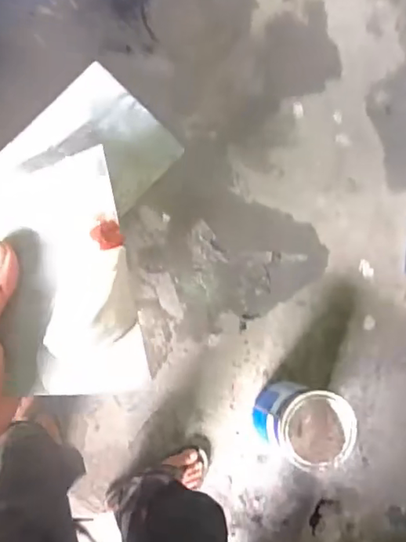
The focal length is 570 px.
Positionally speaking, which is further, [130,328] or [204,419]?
[204,419]

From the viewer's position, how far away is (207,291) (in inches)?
57.13

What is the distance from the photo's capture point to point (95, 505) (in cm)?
128.1

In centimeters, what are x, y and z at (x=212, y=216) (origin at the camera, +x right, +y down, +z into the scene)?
(2.4, -14.0, 146.8)

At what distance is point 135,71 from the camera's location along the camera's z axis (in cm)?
147.1

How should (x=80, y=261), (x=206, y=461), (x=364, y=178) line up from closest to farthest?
(x=80, y=261), (x=206, y=461), (x=364, y=178)

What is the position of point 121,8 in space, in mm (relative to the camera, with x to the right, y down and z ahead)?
(-207, -665, 1456)

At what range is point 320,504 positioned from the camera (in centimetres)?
145.8

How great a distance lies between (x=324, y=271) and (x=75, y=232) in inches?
49.59

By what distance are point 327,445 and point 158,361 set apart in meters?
0.46

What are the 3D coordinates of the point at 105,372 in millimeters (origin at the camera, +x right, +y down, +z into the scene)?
(-58, 60, 331)

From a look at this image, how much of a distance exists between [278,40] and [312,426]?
99.1 centimetres

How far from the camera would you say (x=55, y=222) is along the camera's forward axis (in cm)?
32.3

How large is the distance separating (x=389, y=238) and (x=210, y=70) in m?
0.65

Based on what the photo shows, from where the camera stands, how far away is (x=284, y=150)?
1.53 meters

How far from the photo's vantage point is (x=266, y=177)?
4.976ft

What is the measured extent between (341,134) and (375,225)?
0.26m

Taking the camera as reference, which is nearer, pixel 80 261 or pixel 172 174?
pixel 80 261

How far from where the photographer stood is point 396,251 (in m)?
1.58

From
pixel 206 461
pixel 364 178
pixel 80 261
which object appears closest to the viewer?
pixel 80 261

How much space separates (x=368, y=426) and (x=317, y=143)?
0.75m

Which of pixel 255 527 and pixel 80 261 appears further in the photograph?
pixel 255 527

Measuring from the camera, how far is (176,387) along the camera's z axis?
140.6 cm
